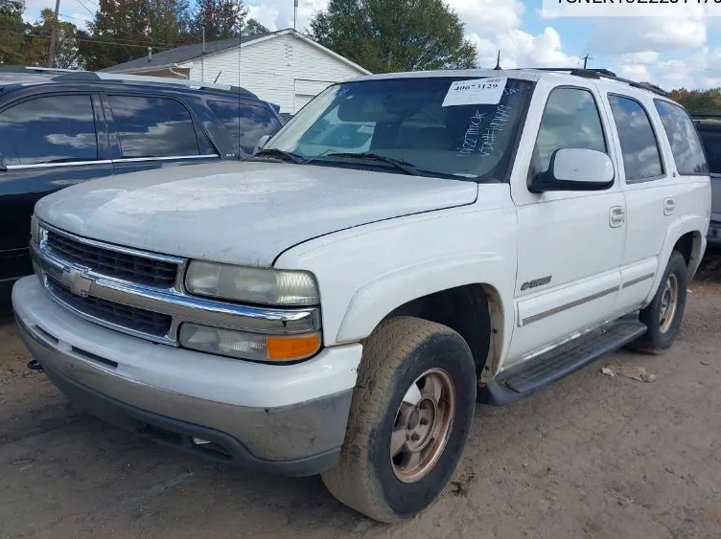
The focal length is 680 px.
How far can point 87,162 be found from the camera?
5.11 meters

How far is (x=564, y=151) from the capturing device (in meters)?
3.16

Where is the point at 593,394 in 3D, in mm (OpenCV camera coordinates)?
(1547, 832, 4484)

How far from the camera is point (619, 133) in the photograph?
421cm

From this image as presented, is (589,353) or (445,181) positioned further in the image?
(589,353)

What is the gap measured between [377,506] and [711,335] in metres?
4.54

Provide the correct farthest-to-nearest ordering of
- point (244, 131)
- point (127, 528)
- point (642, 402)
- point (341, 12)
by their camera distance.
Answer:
point (341, 12) → point (244, 131) → point (642, 402) → point (127, 528)

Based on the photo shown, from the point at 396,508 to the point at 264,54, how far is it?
24.7 metres

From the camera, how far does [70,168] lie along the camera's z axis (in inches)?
197

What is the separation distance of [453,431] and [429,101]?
174cm

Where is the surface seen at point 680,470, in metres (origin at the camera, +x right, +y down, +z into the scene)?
(1.66, 1.04, 3.50)

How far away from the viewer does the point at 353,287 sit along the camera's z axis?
92.8 inches

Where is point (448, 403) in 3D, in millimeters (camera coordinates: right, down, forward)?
(389, 595, 3002)

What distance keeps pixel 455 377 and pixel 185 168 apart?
1.87m

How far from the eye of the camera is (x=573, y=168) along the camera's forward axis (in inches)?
124

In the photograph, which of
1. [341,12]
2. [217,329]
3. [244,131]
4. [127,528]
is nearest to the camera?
[217,329]

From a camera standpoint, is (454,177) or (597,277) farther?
(597,277)

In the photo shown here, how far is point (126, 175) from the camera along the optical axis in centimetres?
348

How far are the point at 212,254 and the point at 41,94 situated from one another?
3430 mm

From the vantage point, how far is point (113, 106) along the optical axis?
5.35 m

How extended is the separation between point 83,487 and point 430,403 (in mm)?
1615

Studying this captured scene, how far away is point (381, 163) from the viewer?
11.1ft
